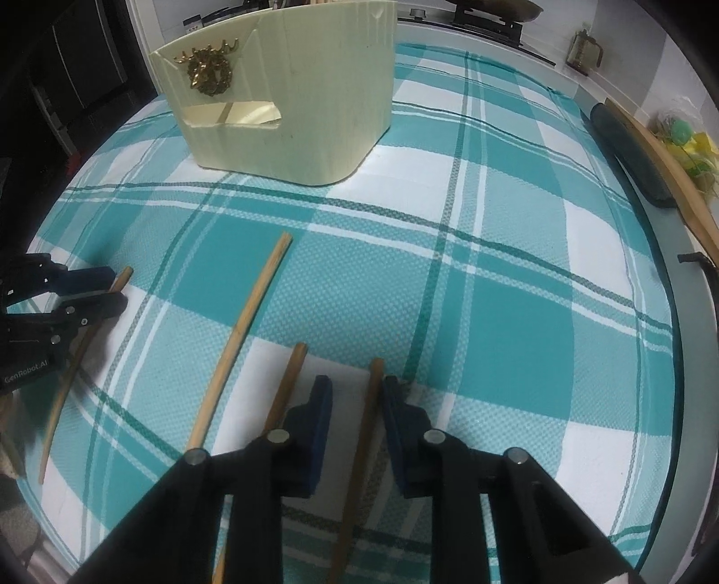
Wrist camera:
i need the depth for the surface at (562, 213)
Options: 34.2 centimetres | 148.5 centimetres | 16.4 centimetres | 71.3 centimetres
16.4 centimetres
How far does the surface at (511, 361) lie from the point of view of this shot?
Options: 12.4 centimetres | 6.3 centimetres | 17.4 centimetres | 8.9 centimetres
12.4 centimetres
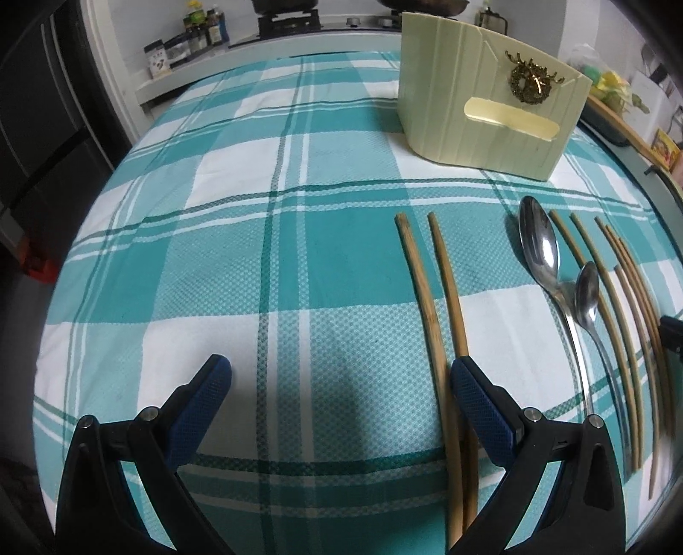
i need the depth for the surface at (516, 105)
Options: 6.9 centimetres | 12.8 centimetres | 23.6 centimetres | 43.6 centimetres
12.8 centimetres
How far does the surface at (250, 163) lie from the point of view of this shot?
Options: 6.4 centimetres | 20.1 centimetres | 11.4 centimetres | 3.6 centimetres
20.1 centimetres
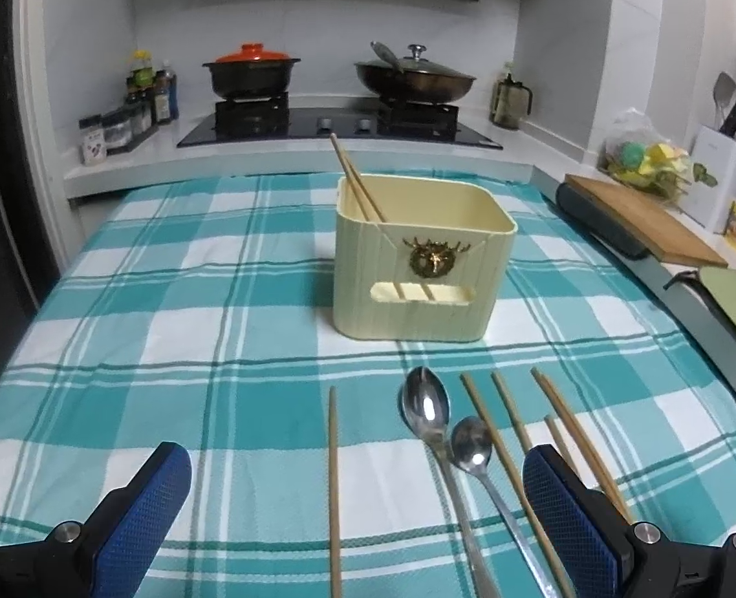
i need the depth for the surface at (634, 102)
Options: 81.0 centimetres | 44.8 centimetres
81.0 centimetres
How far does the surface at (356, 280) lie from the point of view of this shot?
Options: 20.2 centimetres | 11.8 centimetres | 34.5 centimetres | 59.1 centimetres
34.5 centimetres
